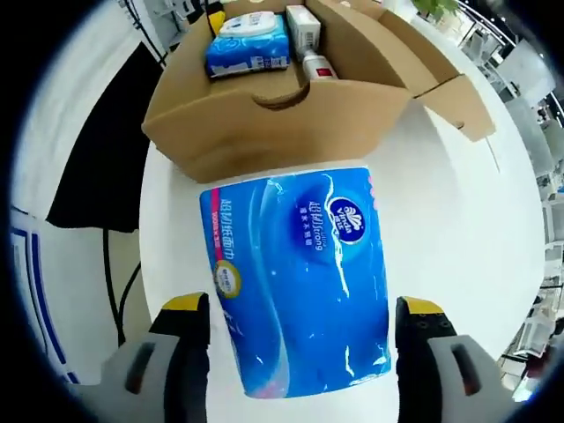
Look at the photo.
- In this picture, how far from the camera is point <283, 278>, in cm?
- It's 7.5 centimetres away.
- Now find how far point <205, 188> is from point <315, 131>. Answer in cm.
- It comes to 10.7 centimetres.
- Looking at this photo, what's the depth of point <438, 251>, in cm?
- About 15.3 centimetres.
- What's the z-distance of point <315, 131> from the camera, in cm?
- Around 10.9 centimetres.
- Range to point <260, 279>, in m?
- Roughly 0.075 metres.
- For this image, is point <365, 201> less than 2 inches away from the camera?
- no
